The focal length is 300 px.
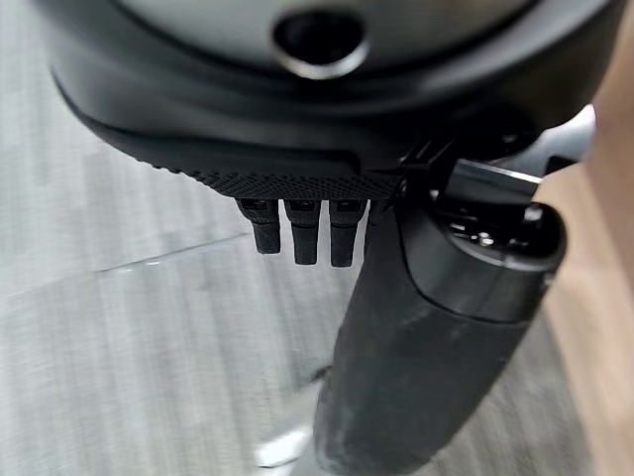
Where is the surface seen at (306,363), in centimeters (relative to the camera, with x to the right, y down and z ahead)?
(-3.6, 16.9, 44.4)

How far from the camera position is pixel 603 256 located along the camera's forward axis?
387 mm

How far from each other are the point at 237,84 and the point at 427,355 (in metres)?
0.060

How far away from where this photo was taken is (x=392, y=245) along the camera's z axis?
61 mm

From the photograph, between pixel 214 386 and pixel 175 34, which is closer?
pixel 175 34

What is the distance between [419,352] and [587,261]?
0.457m

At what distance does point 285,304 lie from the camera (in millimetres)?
455

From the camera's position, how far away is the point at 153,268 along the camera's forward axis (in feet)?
1.536

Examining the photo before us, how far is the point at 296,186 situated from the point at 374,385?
52mm

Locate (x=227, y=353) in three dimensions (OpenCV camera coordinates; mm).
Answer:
(-155, 156, 450)

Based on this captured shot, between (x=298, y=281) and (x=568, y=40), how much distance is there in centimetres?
43.2

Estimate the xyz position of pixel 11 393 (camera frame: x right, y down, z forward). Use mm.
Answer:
(-491, 221, 449)

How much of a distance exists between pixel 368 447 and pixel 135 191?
0.537 m

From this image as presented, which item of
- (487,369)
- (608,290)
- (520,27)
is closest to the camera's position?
(520,27)

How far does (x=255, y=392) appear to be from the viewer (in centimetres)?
44.2

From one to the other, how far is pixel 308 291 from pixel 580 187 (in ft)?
1.292

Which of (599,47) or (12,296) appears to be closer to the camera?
(599,47)

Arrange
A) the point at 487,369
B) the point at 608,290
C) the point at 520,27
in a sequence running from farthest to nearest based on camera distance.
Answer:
the point at 608,290 → the point at 487,369 → the point at 520,27

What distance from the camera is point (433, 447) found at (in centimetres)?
7.7

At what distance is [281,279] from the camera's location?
46.0 centimetres

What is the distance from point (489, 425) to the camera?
1.387ft

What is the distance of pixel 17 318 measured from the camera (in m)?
0.461

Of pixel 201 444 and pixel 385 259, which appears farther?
pixel 201 444
